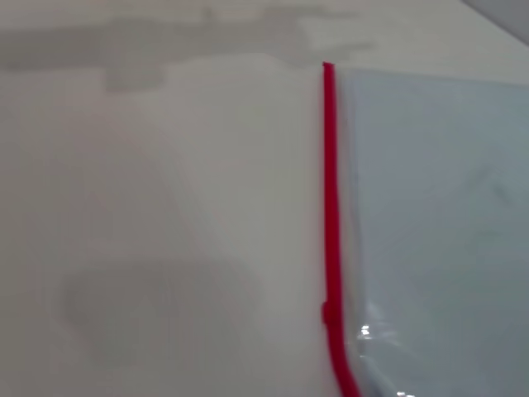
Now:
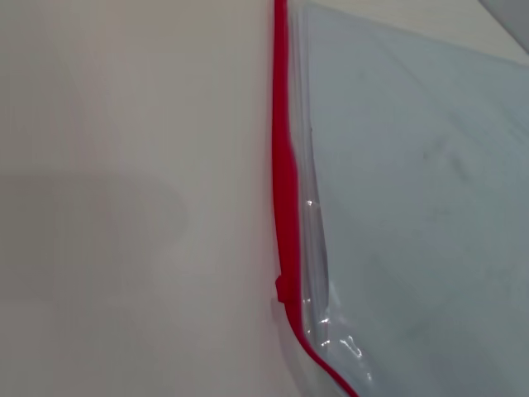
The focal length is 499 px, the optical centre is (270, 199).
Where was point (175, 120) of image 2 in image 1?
[255, 200]
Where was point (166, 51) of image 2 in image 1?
[239, 146]
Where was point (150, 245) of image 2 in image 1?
[251, 304]
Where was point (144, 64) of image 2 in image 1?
[224, 161]
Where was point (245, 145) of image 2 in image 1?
[313, 210]
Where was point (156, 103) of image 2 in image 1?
[238, 190]
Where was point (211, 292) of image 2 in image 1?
[305, 336]
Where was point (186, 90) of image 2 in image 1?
[259, 174]
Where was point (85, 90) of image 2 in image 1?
[184, 190]
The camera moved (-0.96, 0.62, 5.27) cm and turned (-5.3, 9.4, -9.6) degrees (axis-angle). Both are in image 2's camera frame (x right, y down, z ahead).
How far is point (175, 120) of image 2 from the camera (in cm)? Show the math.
Match in image 1: (255, 200)
Lens distortion: small
Corrected for the turn = (255, 200) rotated by (5.3, -9.4, 9.6) degrees = (176, 144)
Shift in y = 144 - 120 = 24 px
Pixels from centre = 144 - 199 = -55 px
Depth = (focal length × move down - pixels from centre × move ahead) / shift = (499 × 0.62 - (-55) × 5.27) / 24 = (309.38 - (-289.85)) / 24 = 599.23 / 24 = 25.0 cm
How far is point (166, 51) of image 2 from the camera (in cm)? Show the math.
Match in image 1: (239, 146)
Lens distortion: small
Corrected for the turn = (239, 146) rotated by (5.3, -9.4, 9.6) degrees = (168, 85)
Shift in y = 85 - 51 = 34 px
Pixels from centre = 85 - 199 = -114 px
Depth = (focal length × move down - pixels from centre × move ahead) / shift = (499 × 0.62 - (-114) × 5.27) / 34 = (309.38 - (-600.78)) / 34 = 910.16 / 34 = 26.8 cm
